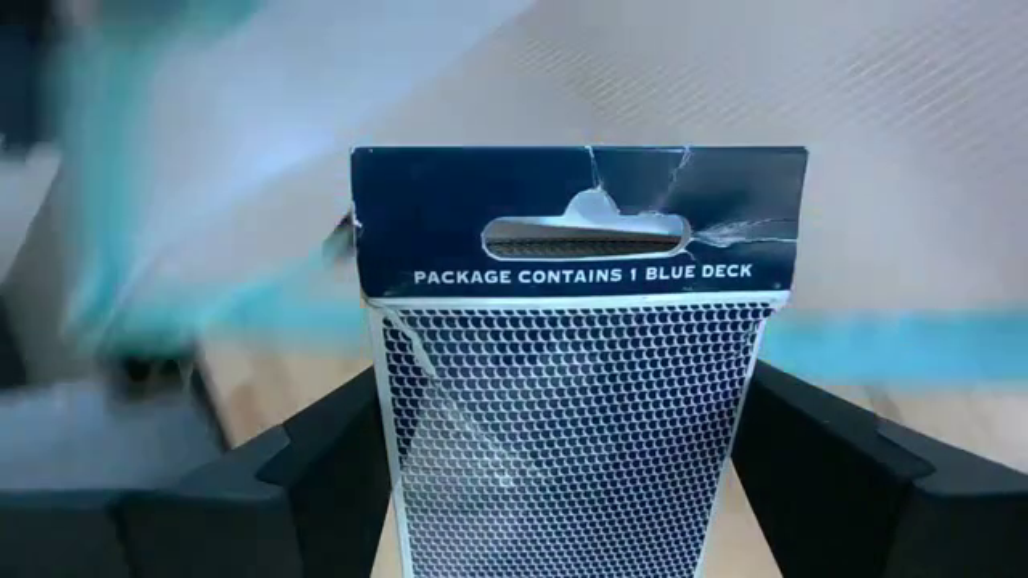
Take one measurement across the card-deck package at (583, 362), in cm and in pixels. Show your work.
Actual size ≈ 6.0 cm
Endpoints: (376, 362), (755, 362)
Apparent size = 755 − 376 = 379 px
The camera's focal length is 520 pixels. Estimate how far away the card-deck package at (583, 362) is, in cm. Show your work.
Distance from the camera = focal length × actual size / apparent size = 520 × 6.0 / 379 = 8.2 cm
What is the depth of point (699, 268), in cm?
7.8
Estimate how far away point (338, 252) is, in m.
0.285
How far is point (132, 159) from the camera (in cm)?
38.9
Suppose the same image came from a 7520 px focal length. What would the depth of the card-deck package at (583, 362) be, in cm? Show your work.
Distance from the camera = focal length × actual size / apparent size = 7520 × 6.0 / 379 = 119.1 cm
